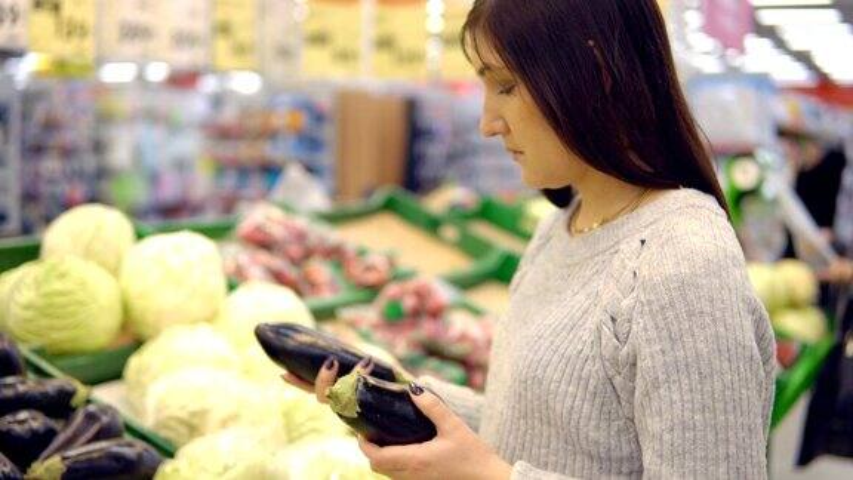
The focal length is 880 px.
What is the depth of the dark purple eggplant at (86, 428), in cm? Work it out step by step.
Opposite edges: (39, 454), (124, 428)
Physical span ≈ 17.9 cm
Span in the image = √((124 - 39)² + (454 - 428)²) = 89 px
Distance = focal length × physical span / span in the image = 880 × 17.9 / 89 = 177.0 cm
